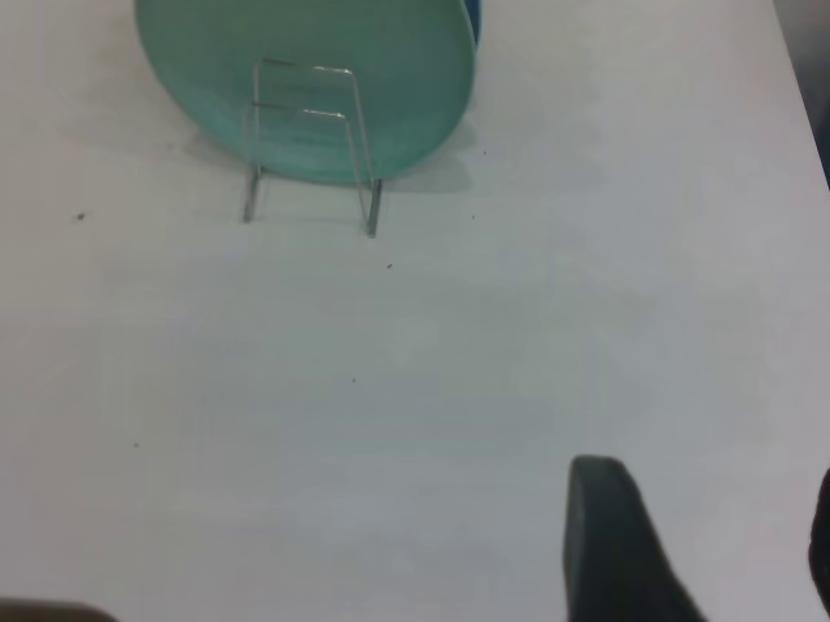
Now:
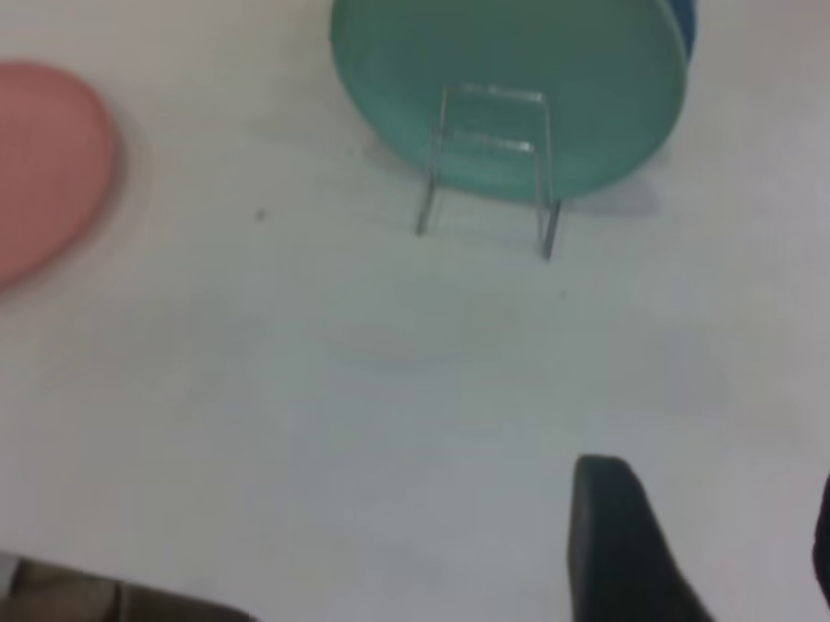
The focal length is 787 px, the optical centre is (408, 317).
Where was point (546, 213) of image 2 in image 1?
[368, 193]
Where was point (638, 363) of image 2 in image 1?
[464, 321]
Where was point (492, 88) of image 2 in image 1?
[302, 72]
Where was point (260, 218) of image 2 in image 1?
[77, 217]
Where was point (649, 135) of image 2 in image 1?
[451, 107]
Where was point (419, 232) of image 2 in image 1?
[244, 221]
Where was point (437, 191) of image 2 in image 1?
[262, 180]
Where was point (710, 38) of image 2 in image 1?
[504, 35]
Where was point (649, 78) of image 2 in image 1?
[444, 52]
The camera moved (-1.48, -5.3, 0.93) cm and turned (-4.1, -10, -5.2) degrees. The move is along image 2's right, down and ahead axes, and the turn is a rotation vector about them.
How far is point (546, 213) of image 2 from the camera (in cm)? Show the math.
Match in image 1: (368, 193)
Lens distortion: small
With the camera's turn undone = (368, 193) rotated by (4.1, 10, 5.2) degrees = (520, 136)
Disparity in y = 136 - 213 = -77 px
Pixels from centre = 136 - 317 = -181 px
Depth = (focal length * move down - pixels from centre * move ahead) / disparity = (787 * (-5.3) - (-181) * 0.93) / (-77) = (-4171.1 - (-168.33)) / (-77) = -4002.77 / (-77) = 52.0 cm
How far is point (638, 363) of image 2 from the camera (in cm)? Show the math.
Match in image 1: (464, 321)
Lens distortion: small
With the camera's turn undone = (464, 321) rotated by (4.1, 10, 5.2) degrees = (607, 275)
Disparity in y = 275 - 363 = -88 px
Pixels from centre = 275 - 317 = -42 px
Depth = (focal length * move down - pixels from centre * move ahead) / disparity = (787 * (-5.3) - (-42) * 0.93) / (-88) = (-4171.1 - (-39.06)) / (-88) = -4132.04 / (-88) = 47.0 cm
